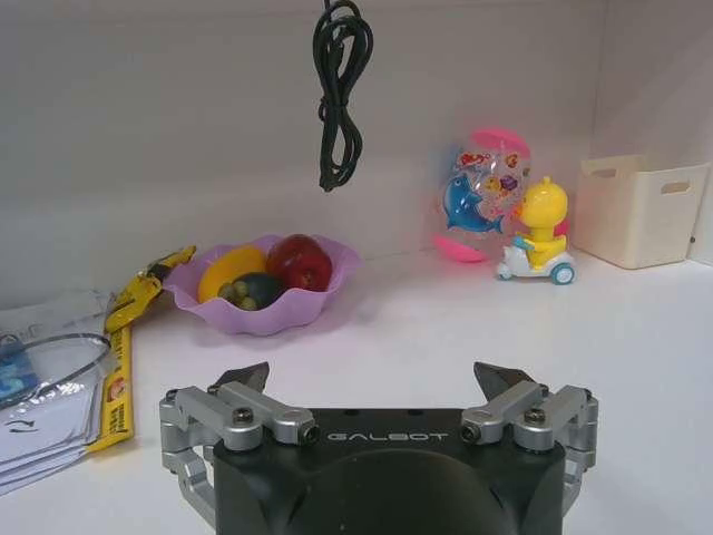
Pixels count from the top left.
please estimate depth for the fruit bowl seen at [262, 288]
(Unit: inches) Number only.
17.4
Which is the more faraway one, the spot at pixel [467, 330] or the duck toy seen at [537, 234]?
duck toy seen at [537, 234]
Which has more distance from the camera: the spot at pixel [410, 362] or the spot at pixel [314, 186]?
spot at pixel [314, 186]
